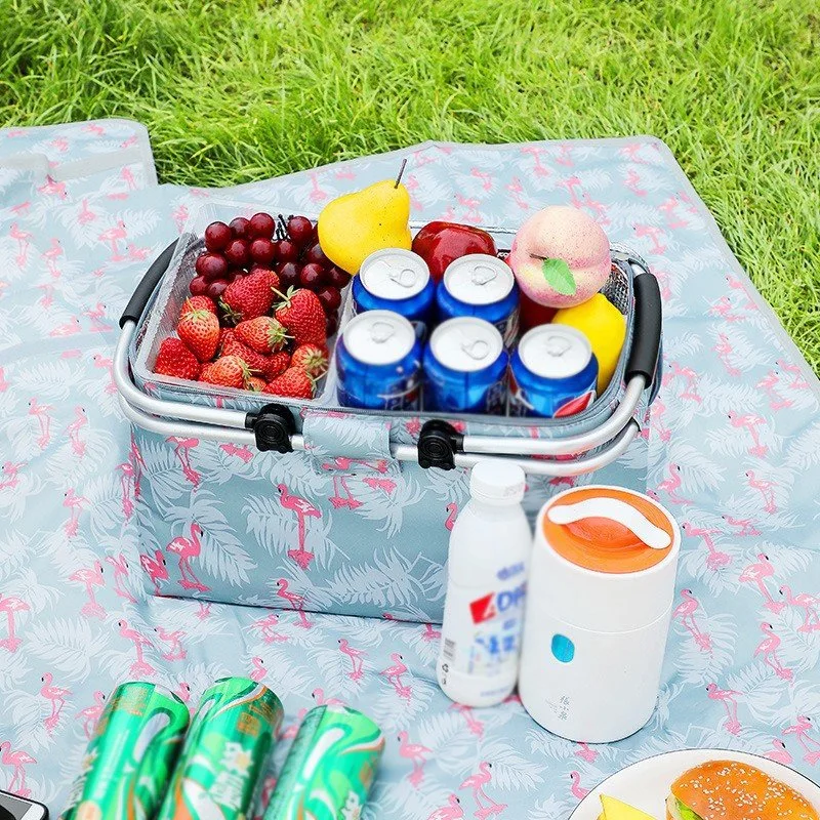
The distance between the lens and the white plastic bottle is 1.2 meters.
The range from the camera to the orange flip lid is 1.2 meters.
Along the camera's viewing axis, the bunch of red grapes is 1.4 meters out.
